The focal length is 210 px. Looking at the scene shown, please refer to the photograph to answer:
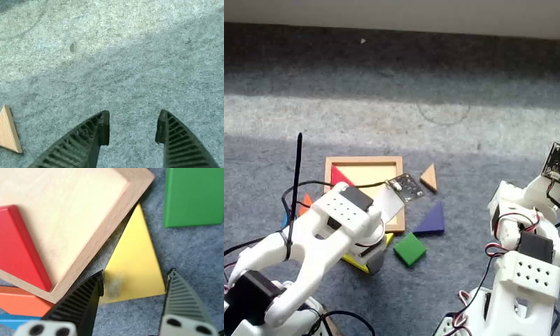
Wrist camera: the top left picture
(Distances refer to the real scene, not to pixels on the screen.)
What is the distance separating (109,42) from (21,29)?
0.101 m

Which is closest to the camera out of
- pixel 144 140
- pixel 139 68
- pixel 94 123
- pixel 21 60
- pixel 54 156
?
pixel 54 156

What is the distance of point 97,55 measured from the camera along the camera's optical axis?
0.216 meters

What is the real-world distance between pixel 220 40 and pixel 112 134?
0.136m

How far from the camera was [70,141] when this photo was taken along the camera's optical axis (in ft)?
0.332

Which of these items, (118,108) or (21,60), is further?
(21,60)

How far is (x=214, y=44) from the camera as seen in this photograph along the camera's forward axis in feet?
0.657

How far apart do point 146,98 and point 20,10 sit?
178mm

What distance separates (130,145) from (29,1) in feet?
0.651

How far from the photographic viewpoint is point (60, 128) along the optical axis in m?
0.199

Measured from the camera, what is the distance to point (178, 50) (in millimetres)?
204

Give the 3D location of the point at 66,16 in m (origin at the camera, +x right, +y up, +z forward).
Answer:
(-0.050, 0.074, 0.238)

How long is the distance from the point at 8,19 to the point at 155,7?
0.166 m

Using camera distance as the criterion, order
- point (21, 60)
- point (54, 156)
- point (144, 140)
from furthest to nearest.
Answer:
point (21, 60) → point (144, 140) → point (54, 156)

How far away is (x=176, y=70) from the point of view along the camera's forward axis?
0.198 meters

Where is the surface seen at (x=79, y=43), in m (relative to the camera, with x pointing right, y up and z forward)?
(-0.034, 0.042, 0.224)

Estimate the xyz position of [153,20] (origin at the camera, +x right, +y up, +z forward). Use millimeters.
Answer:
(43, 66, 219)

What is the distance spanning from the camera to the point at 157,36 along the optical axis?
213 millimetres

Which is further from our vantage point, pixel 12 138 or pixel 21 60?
pixel 21 60

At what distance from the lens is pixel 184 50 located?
204 millimetres

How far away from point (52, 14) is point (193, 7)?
0.153 m

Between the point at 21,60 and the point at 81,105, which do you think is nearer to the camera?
the point at 81,105

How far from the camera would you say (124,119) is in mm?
192
